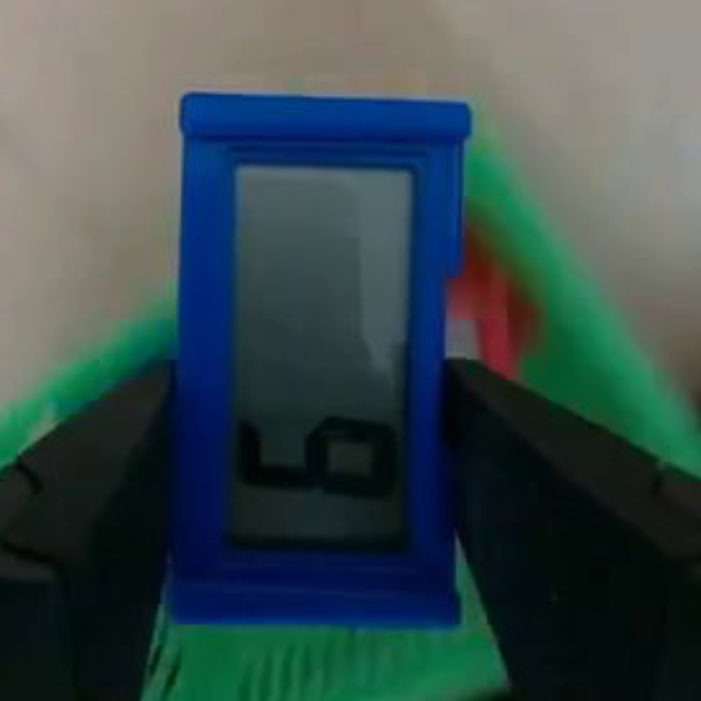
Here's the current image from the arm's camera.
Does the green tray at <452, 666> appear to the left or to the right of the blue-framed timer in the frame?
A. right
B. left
A.
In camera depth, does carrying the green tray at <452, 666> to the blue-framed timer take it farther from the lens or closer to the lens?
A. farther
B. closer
B.
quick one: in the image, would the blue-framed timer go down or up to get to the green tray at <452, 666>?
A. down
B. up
A.
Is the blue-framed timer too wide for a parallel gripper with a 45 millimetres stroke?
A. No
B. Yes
A.
